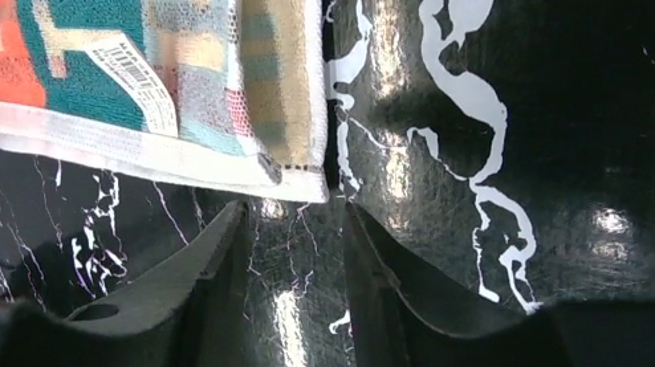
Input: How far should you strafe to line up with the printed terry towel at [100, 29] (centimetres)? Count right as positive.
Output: -8.0
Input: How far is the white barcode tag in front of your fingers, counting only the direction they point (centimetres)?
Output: 8.4
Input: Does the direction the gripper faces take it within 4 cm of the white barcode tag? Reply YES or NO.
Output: NO
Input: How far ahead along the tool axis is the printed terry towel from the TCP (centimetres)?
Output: 9.1
